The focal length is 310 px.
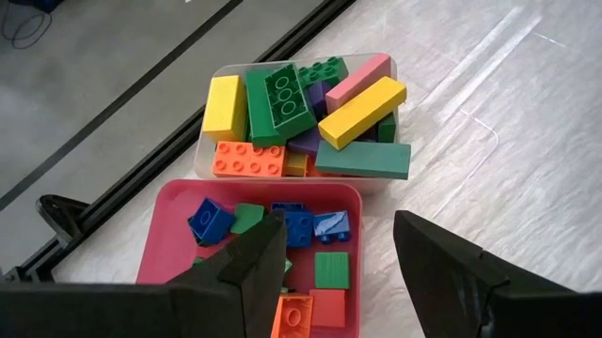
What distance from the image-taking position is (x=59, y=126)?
1.688 meters

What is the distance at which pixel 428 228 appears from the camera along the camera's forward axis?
8.6 cm

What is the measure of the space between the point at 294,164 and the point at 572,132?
0.268m

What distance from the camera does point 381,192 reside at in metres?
0.304

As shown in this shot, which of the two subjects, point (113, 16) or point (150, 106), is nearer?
point (150, 106)

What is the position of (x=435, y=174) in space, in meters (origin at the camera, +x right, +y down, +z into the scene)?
(0.131, 0.002, 0.303)

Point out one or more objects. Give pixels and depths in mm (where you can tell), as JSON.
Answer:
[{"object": "pink tray", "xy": [179, 221], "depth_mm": 297}, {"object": "pink bar", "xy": [357, 80], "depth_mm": 260}, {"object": "orange bar", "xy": [250, 161], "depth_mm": 274}, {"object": "flat dark green bar", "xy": [362, 157], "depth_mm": 239}, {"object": "clear tray", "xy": [231, 70]}, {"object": "yellow bar", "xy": [362, 111], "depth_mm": 245}]

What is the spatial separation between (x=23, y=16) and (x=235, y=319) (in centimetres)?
303.9

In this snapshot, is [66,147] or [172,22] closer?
[66,147]

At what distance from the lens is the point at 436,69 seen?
0.343 meters

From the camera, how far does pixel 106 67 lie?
176.6cm

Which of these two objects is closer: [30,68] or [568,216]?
[568,216]

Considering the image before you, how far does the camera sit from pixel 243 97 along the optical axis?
30.4cm

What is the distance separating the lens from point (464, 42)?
13.68 inches

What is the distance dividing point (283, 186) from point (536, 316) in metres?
0.228

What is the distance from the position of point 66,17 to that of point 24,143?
924 mm

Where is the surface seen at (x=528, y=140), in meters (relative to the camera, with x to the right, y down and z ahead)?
(0.220, -0.031, 0.295)

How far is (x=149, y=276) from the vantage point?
0.262 meters
